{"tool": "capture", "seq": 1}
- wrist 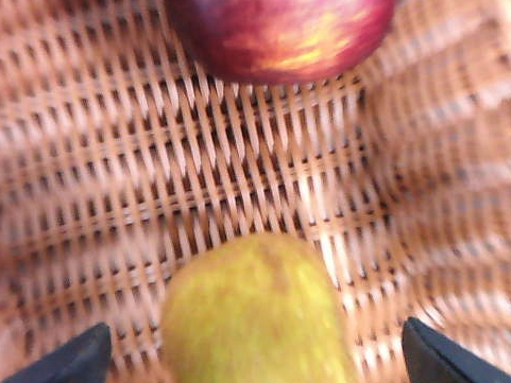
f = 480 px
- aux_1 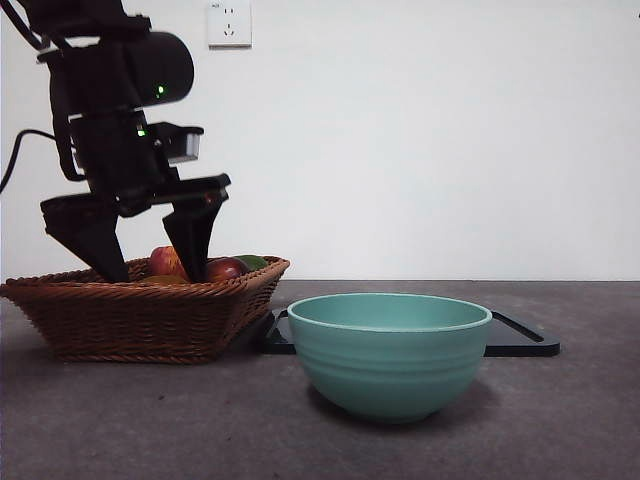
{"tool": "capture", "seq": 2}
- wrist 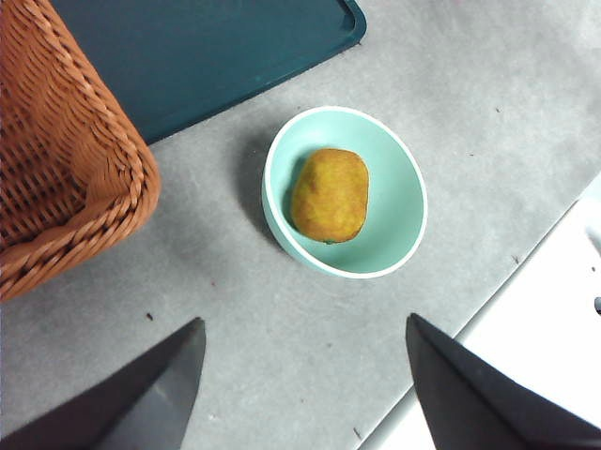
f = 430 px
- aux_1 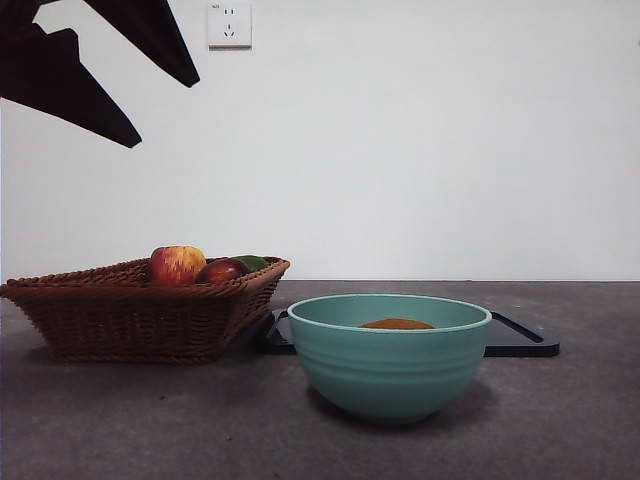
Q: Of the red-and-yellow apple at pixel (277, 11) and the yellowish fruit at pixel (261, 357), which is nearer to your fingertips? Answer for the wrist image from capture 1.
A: The nearer one: the yellowish fruit.
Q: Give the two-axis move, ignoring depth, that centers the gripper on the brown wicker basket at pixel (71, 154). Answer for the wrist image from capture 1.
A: Translate 64 mm left and 34 mm up.
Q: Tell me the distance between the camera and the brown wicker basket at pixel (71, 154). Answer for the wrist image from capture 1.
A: The brown wicker basket at pixel (71, 154) sits about 163 mm away.
